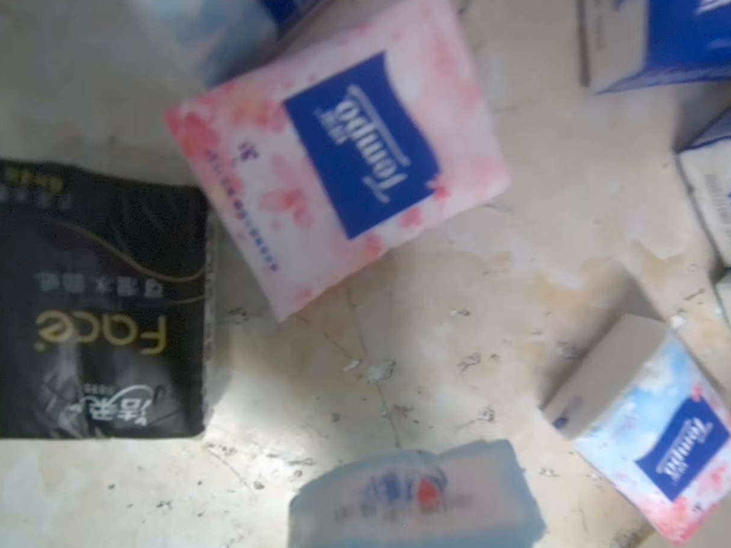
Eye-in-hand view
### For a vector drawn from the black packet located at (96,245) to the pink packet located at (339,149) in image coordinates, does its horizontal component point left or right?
Right.

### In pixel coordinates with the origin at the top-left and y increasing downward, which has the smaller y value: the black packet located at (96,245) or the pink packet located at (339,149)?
The pink packet.

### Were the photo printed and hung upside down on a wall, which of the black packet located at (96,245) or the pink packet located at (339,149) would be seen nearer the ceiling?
The black packet.

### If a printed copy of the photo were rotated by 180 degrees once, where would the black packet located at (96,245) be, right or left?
Right.

